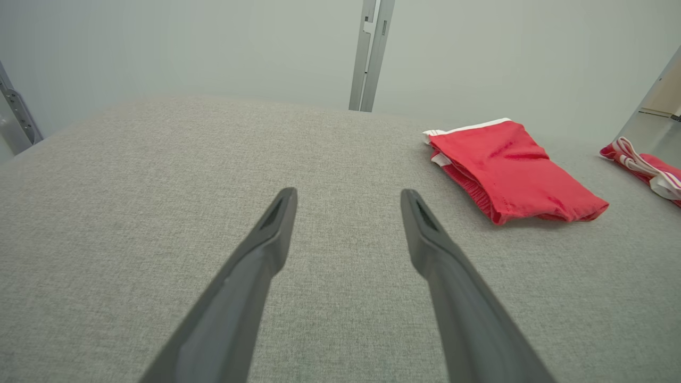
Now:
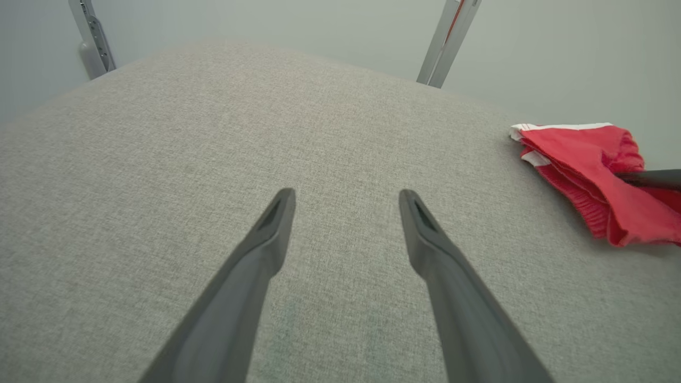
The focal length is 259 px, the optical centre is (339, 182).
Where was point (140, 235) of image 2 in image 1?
[72, 297]
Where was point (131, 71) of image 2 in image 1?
[54, 141]
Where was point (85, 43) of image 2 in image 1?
[4, 119]
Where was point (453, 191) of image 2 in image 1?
[369, 200]
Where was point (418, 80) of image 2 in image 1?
[349, 106]
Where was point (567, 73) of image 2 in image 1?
[473, 80]
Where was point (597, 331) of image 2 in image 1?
[500, 293]
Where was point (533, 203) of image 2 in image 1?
[439, 196]
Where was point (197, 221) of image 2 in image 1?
[128, 272]
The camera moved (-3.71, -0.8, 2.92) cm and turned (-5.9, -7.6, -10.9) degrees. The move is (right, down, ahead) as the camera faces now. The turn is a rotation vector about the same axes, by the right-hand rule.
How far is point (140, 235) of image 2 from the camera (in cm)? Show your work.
In image 1: (72, 297)
Lens distortion: too large to triangulate
Estimated depth ~ 16.0 cm
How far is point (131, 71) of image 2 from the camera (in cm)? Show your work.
In image 1: (54, 141)
Lens distortion: too large to triangulate
Estimated depth ~ 30.5 cm
